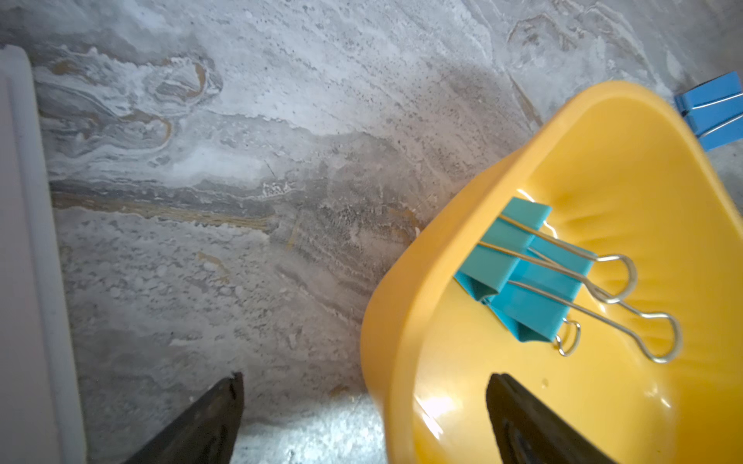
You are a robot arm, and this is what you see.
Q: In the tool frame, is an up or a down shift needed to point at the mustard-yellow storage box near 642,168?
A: up
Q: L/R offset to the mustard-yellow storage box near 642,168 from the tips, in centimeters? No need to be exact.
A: 11 centimeters to the right
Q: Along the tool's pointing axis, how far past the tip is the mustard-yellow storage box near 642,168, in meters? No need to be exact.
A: 0.04 meters
